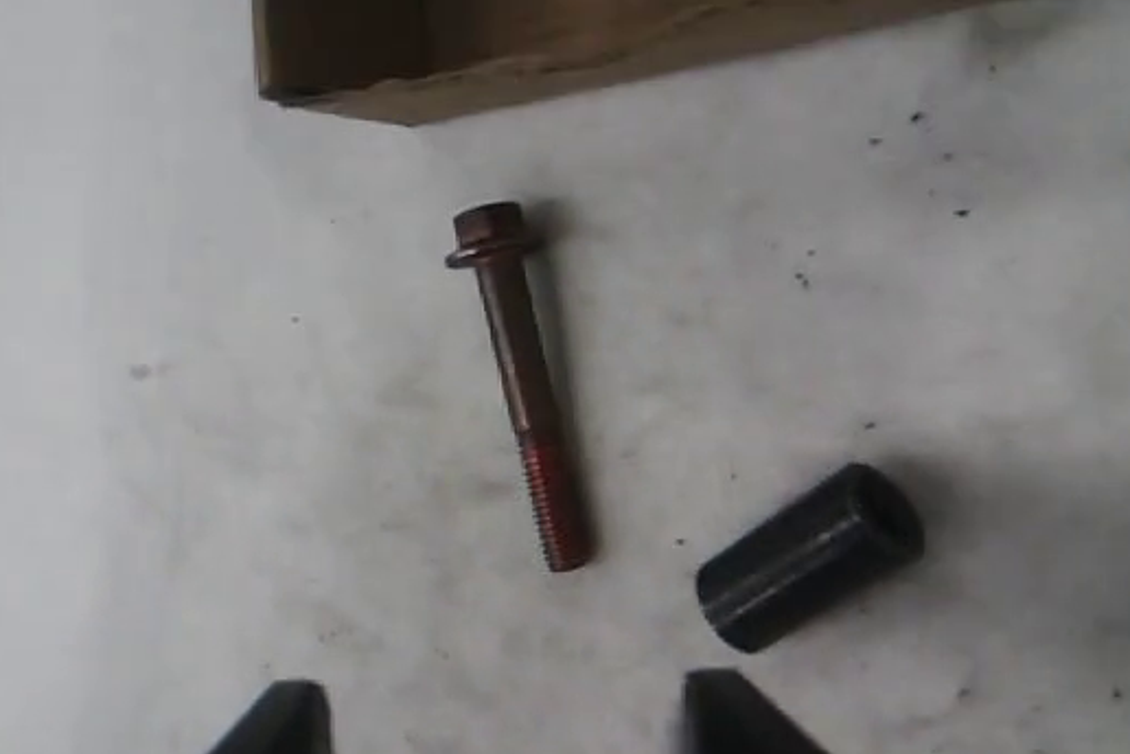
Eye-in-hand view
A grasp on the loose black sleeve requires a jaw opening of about 1.7 centimetres.
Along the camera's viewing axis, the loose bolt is 21.2 centimetres out.
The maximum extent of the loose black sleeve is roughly 3.7 centimetres.
